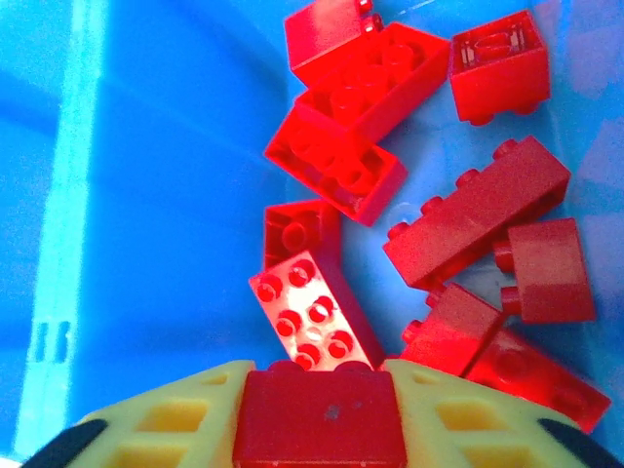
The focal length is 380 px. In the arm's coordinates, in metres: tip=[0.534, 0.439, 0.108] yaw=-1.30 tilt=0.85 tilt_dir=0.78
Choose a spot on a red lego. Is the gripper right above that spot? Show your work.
Red lego: pixel (319, 424)
Going straight down, the gripper lands at: (319, 379)
Offset right in the image ~ 0.011 m
Offset up in the image ~ -0.005 m
Image right, in the arm's axes = (cos(yaw), sin(yaw)) = (cos(-1.30), sin(-1.30)) = (0.267, -0.964)
Image up, in the arm's axes = (-sin(yaw), cos(yaw)) = (0.964, 0.267)
Move = offset right * image right + offset up * image up = 0.011 * (0.267, -0.964) + (-0.005) * (0.964, 0.267) = (-0.002, -0.012) m
New position = tip + move = (0.534, 0.439) + (-0.002, -0.012) = (0.532, 0.427) m
Length of the move = sqrt((-0.002)**2 + (-0.012)**2) = 0.012 m
Lined up (within 0.02 m)? 0.012 < 0.02, so yes
